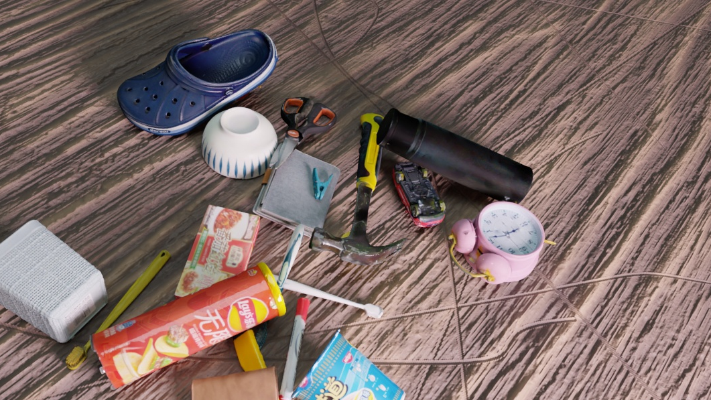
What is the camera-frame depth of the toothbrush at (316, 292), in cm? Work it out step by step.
Opposite edges: (283, 282), (383, 314)
True size across the view: about 14.1 cm
Size in the image = sqrt((383 - 283)^2 + (314 - 282)^2) = 105 px
Focal length: about 610 px
Distance = focal length * true size / size in the image = 610 * 14.1 / 105 = 81.9 cm
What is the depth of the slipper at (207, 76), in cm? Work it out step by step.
Opposite edges: (130, 122), (266, 33)
True size across the view: about 24.2 cm
Size in the image = sqrt((266 - 130)^2 + (122 - 33)^2) = 163 px
Distance = focal length * true size / size in the image = 610 * 24.2 / 163 = 90.6 cm
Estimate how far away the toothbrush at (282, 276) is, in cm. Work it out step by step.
Opposite edges: (300, 224), (257, 343)
True size across the view: about 16.8 cm
Size in the image = sqrt((300 - 257)^2 + (343 - 224)^2) = 127 px
Distance = focal length * true size / size in the image = 610 * 16.8 / 127 = 80.7 cm
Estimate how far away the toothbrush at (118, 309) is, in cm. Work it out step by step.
Opposite edges: (166, 250), (67, 368)
True size across the view: about 19.2 cm
Size in the image = sqrt((166 - 67)^2 + (368 - 250)^2) = 154 px
Distance = focal length * true size / size in the image = 610 * 19.2 / 154 = 76.1 cm
